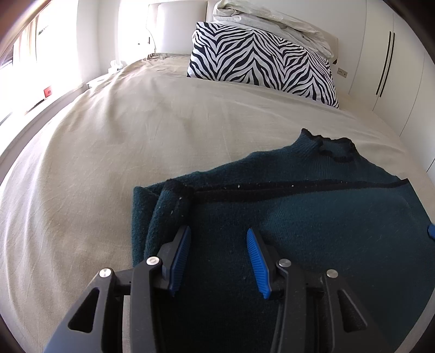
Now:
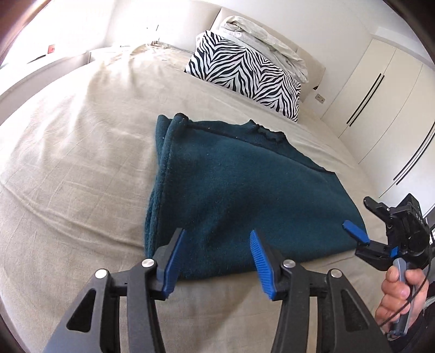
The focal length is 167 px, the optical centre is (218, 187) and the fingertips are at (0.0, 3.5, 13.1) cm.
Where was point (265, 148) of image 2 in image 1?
[341, 188]
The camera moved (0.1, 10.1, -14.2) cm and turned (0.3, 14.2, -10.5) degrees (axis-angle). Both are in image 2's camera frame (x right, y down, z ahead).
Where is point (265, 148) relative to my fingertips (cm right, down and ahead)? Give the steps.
Match in image 1: (341, 188)
Lens distortion: too large to triangulate
Depth ≈ 31.8 cm
Right of the camera ≈ 9.4 cm
Down from the camera ≈ -7.8 cm
Offset = (right, down, depth) - fingertips = (9.4, -7.8, 31.8) - (0.0, 3.5, 13.1) = (9.4, -11.3, 18.7) cm
Between the fingers? no
